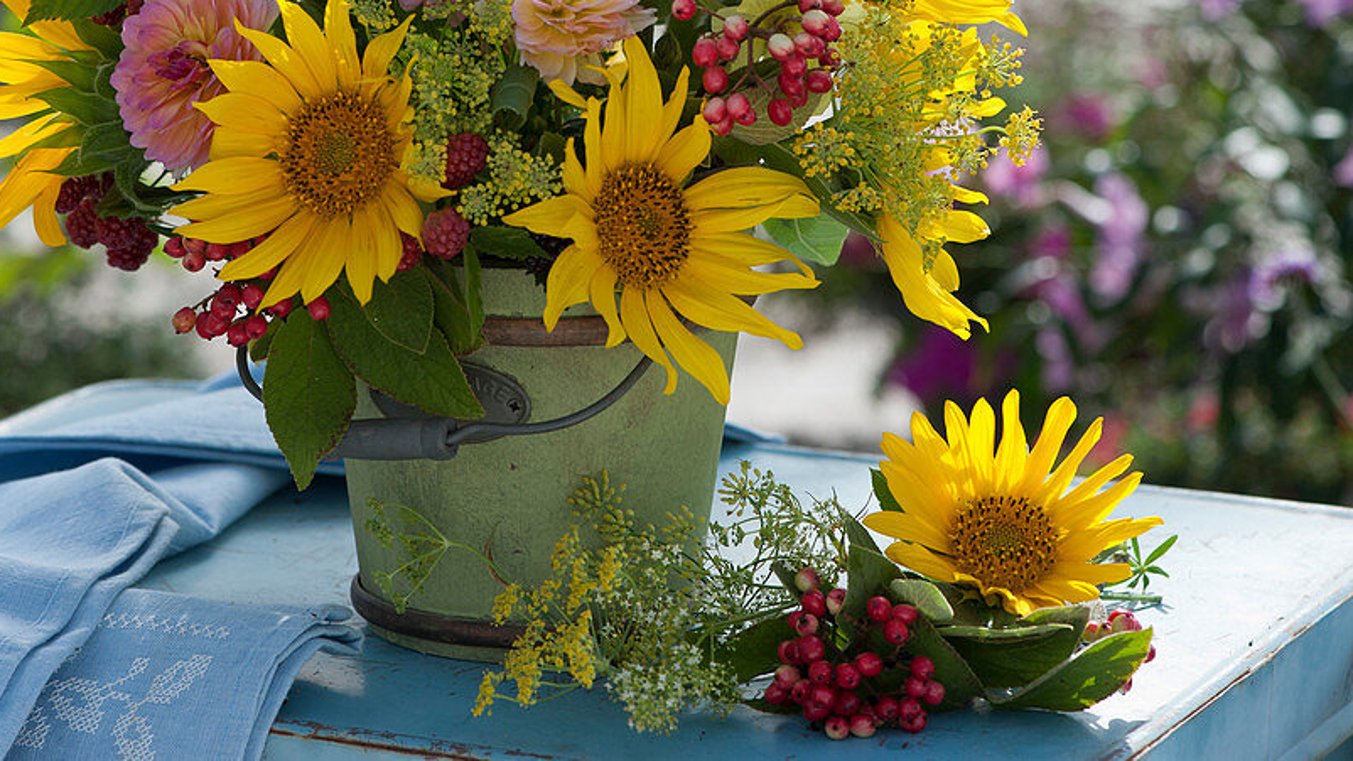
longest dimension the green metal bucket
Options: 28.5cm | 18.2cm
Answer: 18.2cm
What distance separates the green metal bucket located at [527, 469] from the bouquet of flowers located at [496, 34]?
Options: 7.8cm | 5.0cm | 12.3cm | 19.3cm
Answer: 19.3cm
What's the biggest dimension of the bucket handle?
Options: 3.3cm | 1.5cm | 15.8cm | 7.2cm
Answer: 15.8cm
